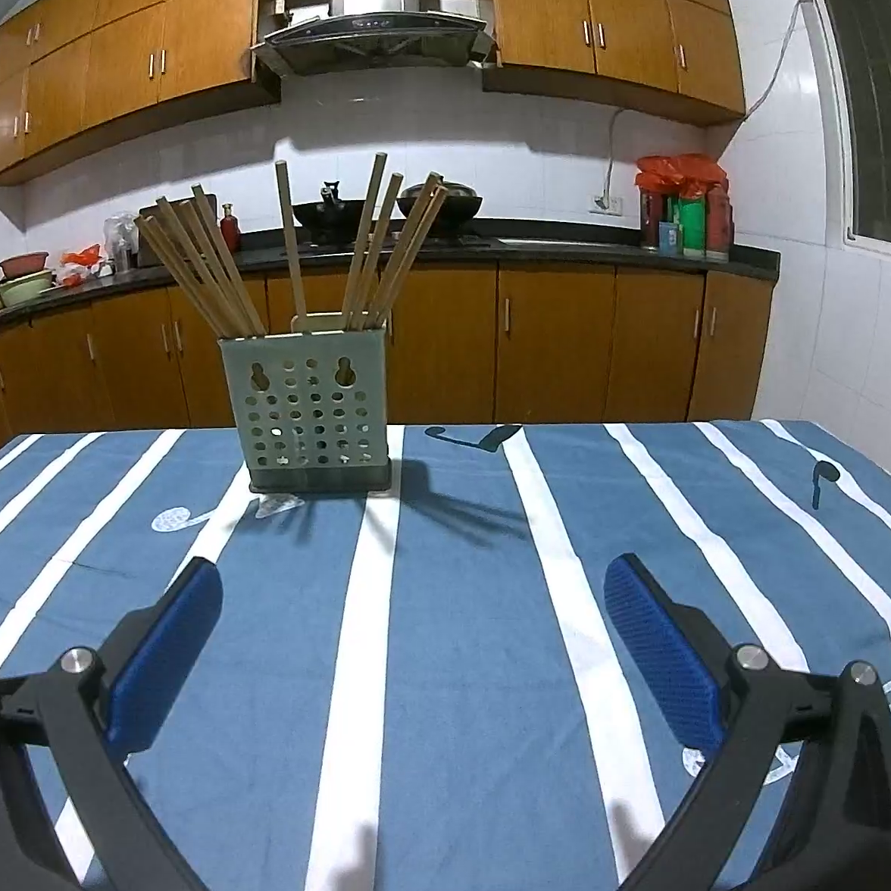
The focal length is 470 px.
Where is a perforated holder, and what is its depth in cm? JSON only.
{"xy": [310, 408], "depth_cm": 36.9}
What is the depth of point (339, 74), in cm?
157.0
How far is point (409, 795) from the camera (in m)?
0.164
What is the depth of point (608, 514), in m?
0.361
